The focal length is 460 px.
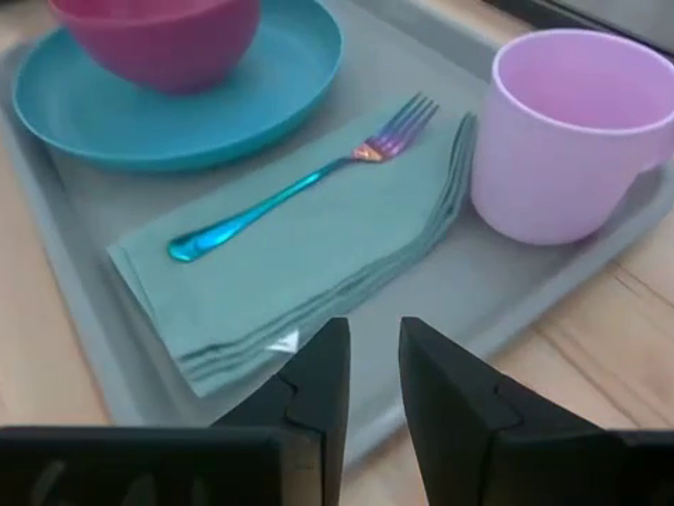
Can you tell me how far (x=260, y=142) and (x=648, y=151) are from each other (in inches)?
8.58

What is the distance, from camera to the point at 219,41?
311mm

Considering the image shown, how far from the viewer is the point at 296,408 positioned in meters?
0.063

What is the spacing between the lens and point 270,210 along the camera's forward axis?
0.964 ft

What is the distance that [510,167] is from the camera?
0.764ft

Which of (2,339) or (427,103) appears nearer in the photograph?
(2,339)

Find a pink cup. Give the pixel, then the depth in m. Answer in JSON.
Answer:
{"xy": [576, 134], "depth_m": 0.199}

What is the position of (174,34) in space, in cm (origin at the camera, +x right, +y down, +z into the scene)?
(-10.3, -13.8, 28.7)

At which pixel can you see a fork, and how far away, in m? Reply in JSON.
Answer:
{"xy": [287, 190], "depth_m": 0.299}

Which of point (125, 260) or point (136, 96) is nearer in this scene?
point (125, 260)

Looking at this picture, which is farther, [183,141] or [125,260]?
[183,141]

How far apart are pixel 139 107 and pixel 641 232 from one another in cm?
36.0

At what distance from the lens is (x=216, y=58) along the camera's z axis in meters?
0.322

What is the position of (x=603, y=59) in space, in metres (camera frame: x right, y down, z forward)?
(0.141, -0.102, 0.242)

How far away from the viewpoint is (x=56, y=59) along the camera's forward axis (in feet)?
1.205

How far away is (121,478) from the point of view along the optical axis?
1.42 inches

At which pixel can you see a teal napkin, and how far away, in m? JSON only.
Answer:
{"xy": [299, 267], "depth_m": 0.268}

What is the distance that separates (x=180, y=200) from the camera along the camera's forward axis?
0.304 meters

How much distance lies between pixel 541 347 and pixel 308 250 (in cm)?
13.9

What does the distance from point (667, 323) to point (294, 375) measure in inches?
9.75
